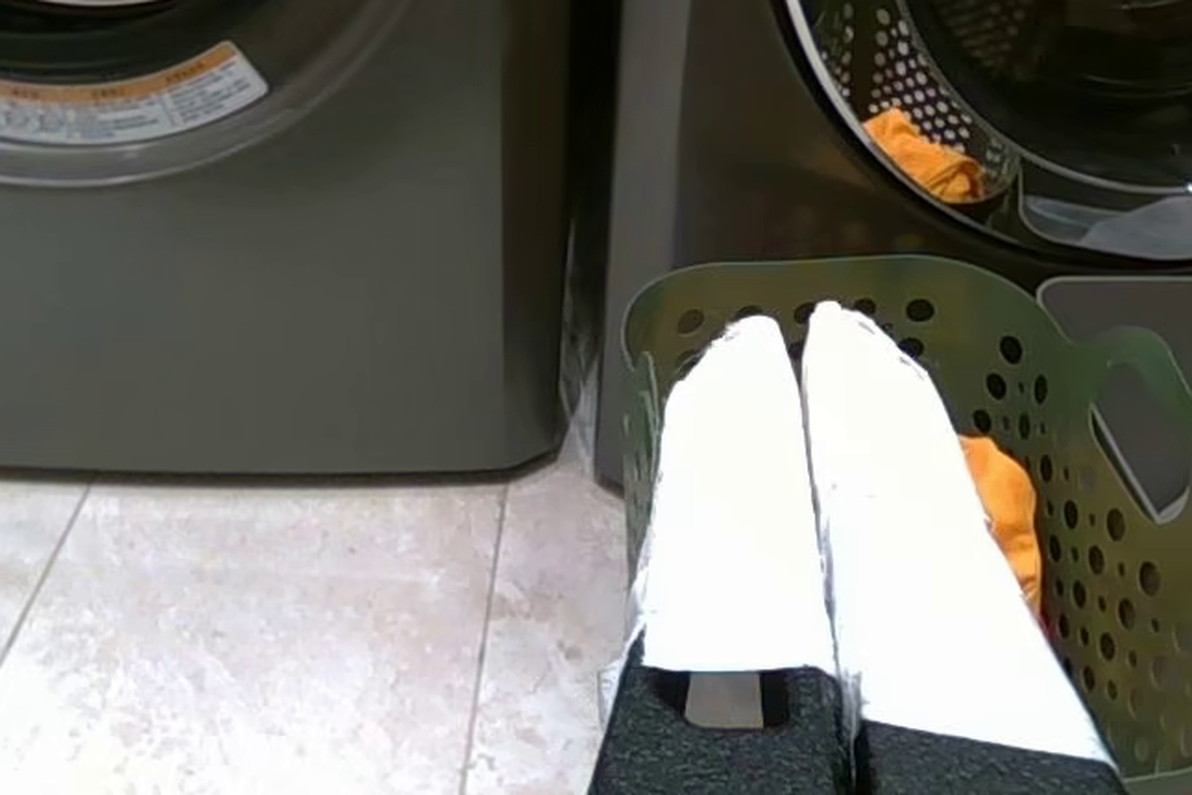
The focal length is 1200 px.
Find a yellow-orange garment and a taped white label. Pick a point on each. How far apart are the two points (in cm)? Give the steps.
Yellow-orange garment: at (943, 171), depth ≈ 79.1 cm
Taped white label: at (146, 106), depth ≈ 79.2 cm
Offset across the image ≈ 53.2 cm
Depth offset = 79.2 - 79.1 = 0.1 cm
Straight-line distance = sqrt(offset across the image^2 + depth offset^2) = sqrt(53.2^2 + 0.1^2) = 53.2 cm
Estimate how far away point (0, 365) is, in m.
0.884
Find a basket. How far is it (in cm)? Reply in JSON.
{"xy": [1141, 614], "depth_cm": 65.3}
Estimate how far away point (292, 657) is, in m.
0.871
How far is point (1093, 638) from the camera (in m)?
0.696
